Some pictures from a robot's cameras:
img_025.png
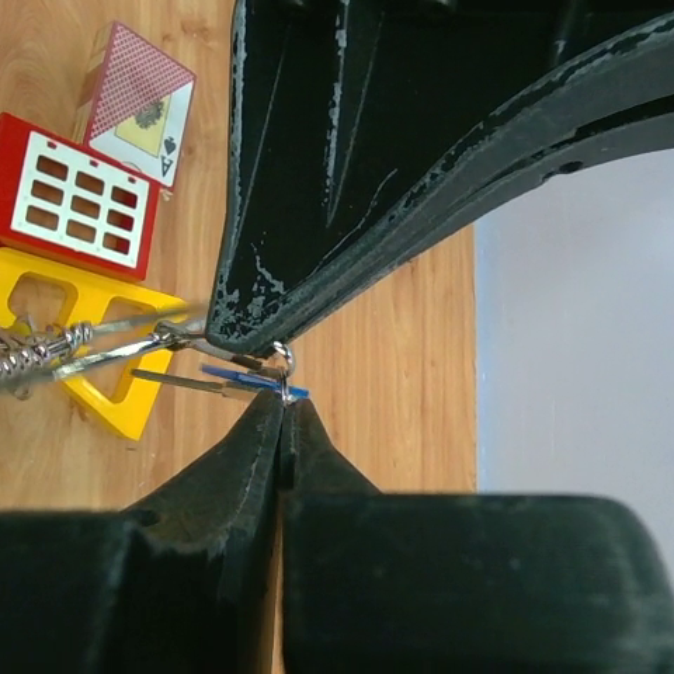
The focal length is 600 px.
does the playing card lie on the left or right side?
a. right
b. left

b.

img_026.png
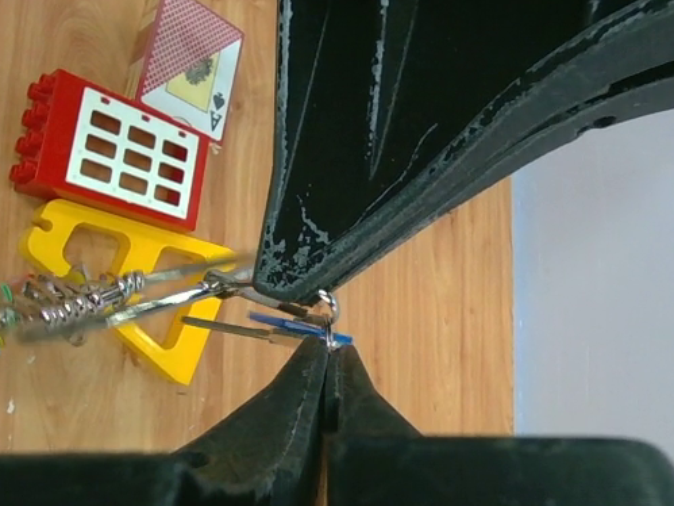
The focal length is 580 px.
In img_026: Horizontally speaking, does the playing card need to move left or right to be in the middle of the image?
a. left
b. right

b.

